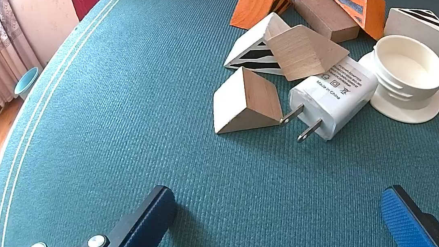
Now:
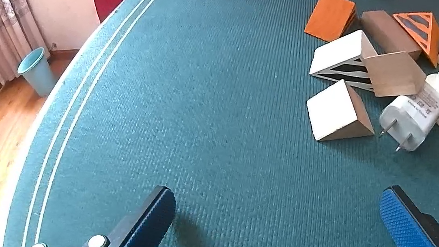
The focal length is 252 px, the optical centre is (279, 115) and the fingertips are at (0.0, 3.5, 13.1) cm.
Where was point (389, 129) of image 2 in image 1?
[298, 116]
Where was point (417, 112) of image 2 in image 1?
[327, 93]
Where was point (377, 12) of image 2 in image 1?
out of view
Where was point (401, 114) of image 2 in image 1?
[304, 98]
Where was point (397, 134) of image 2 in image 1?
[309, 121]
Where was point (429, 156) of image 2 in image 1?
[356, 144]
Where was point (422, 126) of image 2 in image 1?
[331, 109]
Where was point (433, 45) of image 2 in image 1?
[373, 18]
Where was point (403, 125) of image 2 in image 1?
[311, 110]
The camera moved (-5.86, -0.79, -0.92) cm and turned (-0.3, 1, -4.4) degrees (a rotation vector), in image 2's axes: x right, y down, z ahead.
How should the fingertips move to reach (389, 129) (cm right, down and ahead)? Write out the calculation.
In image 1: (298, 116)
Lens distortion: too large to triangulate
Depth ≈ 13.9 cm
Right of the camera ≈ 6.5 cm
Down from the camera ≈ 0.8 cm
From the fingertips = (right, down, depth) - fingertips = (6.5, 0.8, 13.9) - (0.0, 3.5, 13.1) = (6.5, -2.7, 0.8) cm
Between the fingers? no
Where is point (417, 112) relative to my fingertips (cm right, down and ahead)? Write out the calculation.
In image 1: (327, 93)
Lens distortion: too large to triangulate
Depth ≈ 13.3 cm
Right of the camera ≈ 8.2 cm
Down from the camera ≈ -0.2 cm
From the fingertips = (right, down, depth) - fingertips = (8.2, -0.2, 13.3) - (0.0, 3.5, 13.1) = (8.2, -3.7, 0.2) cm
Between the fingers? no
